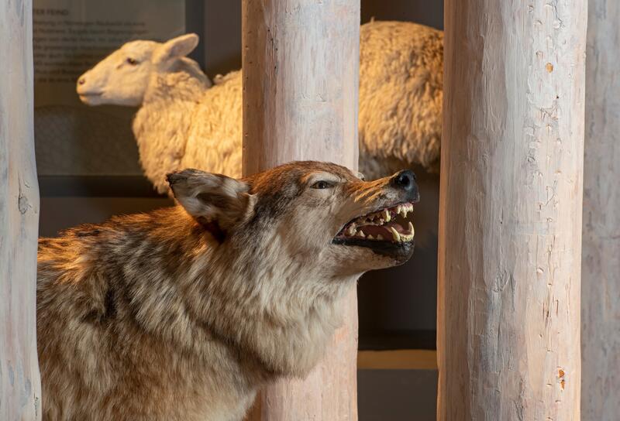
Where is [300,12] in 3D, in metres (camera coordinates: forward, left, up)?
(3.19, 0.04, 0.72)

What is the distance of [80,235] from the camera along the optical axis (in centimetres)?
283

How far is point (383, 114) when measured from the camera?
459 centimetres

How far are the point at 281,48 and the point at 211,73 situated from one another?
1949 millimetres

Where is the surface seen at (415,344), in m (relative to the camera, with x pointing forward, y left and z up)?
(5.09, -0.61, -0.78)

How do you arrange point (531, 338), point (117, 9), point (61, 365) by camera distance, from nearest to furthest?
point (61, 365) < point (531, 338) < point (117, 9)

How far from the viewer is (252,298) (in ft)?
8.65

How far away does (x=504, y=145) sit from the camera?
3004 mm

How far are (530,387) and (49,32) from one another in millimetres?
3433

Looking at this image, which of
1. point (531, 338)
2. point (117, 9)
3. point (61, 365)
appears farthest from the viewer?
point (117, 9)

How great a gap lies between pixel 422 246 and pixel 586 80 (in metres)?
1.68

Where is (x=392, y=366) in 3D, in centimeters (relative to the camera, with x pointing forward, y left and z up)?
(468, -44, -83)

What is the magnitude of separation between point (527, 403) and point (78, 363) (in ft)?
4.99

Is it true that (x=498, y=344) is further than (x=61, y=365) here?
Yes

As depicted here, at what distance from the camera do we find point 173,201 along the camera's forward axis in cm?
506

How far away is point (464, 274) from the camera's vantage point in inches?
123

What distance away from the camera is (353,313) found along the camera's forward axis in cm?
349

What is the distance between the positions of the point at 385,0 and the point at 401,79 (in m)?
0.78

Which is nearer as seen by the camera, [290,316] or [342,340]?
[290,316]

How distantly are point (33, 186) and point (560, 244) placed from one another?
5.97 ft

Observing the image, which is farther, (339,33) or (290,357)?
(339,33)

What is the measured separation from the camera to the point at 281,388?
10.8ft

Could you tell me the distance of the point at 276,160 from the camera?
10.7ft
